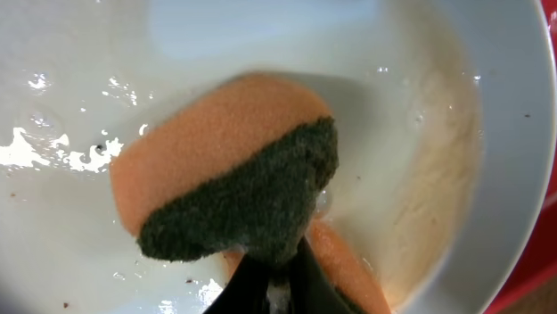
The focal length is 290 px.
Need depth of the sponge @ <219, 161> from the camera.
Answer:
It's 8.8 cm away.
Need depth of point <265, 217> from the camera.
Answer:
It's 8.0 cm away.
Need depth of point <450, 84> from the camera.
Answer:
It's 10.5 cm away.
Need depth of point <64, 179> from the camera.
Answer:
It's 9.8 cm away.
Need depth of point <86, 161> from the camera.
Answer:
It's 9.7 cm away.
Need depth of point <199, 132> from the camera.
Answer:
It's 9.1 cm away.
